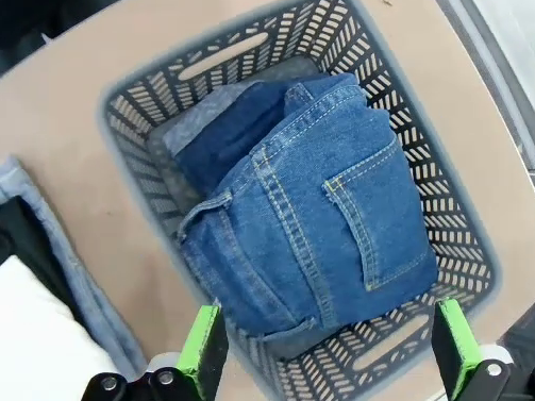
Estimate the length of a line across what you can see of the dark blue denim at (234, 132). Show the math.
True span ≈ 13.8 cm
Edges: (187, 179), (287, 81)
Apparent span = √((287 - 187)² + (179 - 81)²) = 140 px
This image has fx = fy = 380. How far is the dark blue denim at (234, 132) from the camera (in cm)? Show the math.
Depth = focal length × true span / apparent span = 380 × 13.8 / 140 = 37.5 cm
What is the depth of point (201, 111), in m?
0.353
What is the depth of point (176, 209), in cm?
34.3
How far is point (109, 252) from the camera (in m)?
0.344
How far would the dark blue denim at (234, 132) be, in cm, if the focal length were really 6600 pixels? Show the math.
Depth = focal length × true span / apparent span = 6600 × 13.8 / 140 = 650.6 cm
